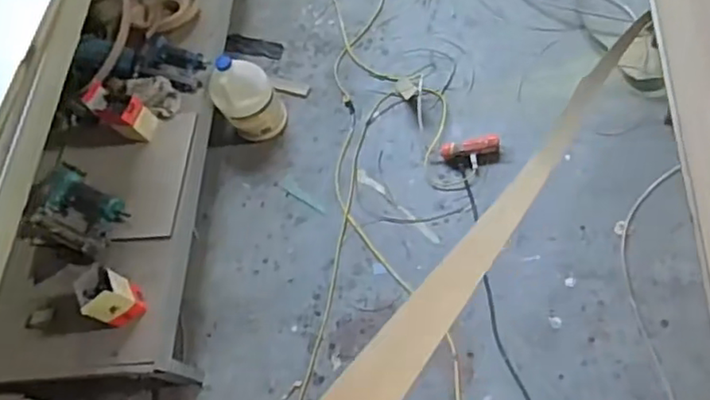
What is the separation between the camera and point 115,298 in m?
1.380

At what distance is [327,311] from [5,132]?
2.616 ft

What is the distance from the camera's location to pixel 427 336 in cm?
51.1

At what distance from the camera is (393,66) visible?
1.836m

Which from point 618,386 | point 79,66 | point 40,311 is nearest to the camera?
point 618,386

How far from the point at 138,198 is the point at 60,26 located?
1.613ft

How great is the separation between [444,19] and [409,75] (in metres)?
0.231

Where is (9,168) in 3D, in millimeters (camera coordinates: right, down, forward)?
(-519, -55, 1061)

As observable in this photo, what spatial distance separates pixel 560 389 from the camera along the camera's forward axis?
138.0 cm

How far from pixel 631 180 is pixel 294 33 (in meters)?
1.122

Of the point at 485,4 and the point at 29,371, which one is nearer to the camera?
the point at 29,371

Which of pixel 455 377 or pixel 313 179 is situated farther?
pixel 313 179

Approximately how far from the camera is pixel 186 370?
4.822 ft

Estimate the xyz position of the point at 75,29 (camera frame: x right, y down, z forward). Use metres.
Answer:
(-0.493, -0.316, 1.204)

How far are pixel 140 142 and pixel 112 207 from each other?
0.192 metres

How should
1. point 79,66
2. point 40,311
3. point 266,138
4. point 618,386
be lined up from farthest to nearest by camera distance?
point 266,138
point 79,66
point 40,311
point 618,386

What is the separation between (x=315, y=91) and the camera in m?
1.846

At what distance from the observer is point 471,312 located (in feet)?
4.832

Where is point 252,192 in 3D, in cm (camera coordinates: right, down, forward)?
(-26.5, -2.7, 175.1)

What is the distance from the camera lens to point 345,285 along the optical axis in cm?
159.5

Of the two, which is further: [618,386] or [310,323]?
[310,323]

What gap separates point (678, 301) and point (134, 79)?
4.832ft

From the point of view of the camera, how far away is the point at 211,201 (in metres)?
1.755
